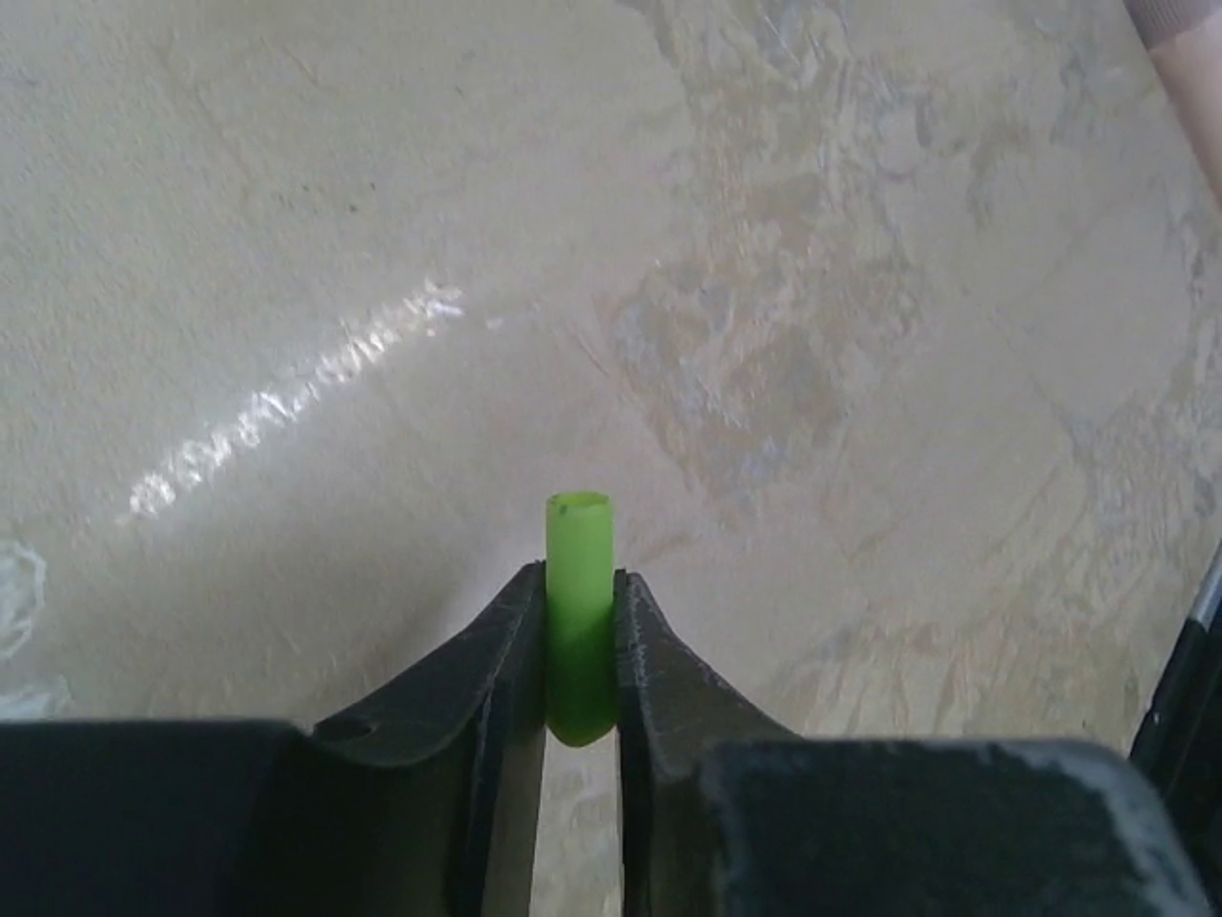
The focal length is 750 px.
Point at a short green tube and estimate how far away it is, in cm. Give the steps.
Pixel: (579, 545)
Opposite edges: (581, 491), (581, 746)
Apparent span = 746 - 491 = 255 px
Physical span ≈ 4.4 cm
Depth = focal length × physical span / apparent span = 750 × 4.4 / 255 = 12.9 cm
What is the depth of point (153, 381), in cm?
16.3
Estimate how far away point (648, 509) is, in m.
0.22
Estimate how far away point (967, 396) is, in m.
0.30
